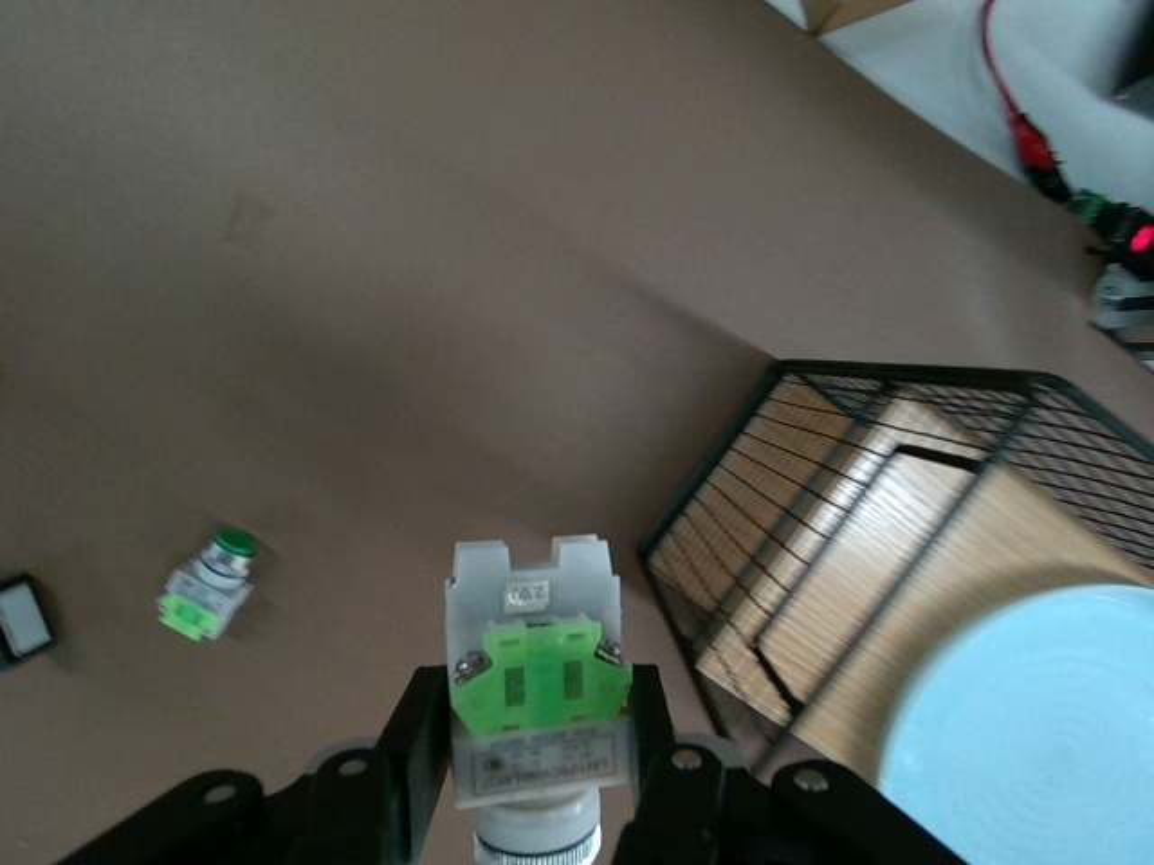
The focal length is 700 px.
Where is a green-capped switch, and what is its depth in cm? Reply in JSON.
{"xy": [206, 590], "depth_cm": 42.0}
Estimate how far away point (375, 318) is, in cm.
43.1
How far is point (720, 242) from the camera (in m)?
0.435
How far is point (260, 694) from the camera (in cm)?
46.0
